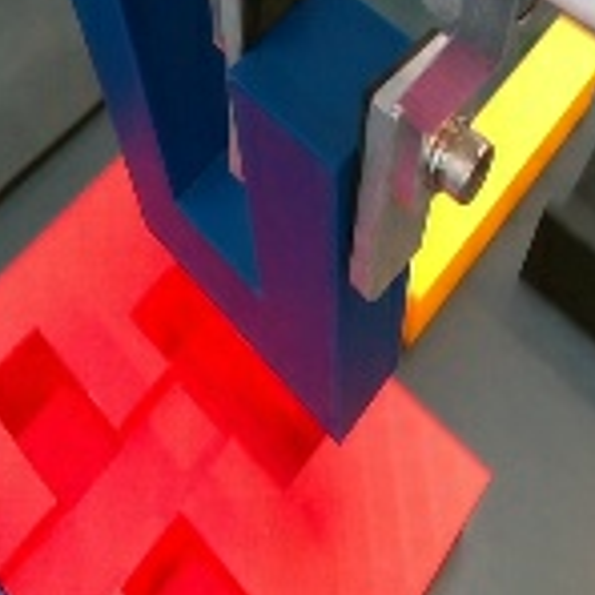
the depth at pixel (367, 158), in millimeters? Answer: About 122 millimeters.
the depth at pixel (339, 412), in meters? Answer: About 0.190 meters.
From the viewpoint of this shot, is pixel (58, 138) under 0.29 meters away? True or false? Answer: False.
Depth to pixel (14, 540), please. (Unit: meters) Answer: About 0.261 meters.
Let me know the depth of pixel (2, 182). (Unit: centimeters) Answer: About 40.1 centimeters.
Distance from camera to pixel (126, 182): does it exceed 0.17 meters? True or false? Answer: True.
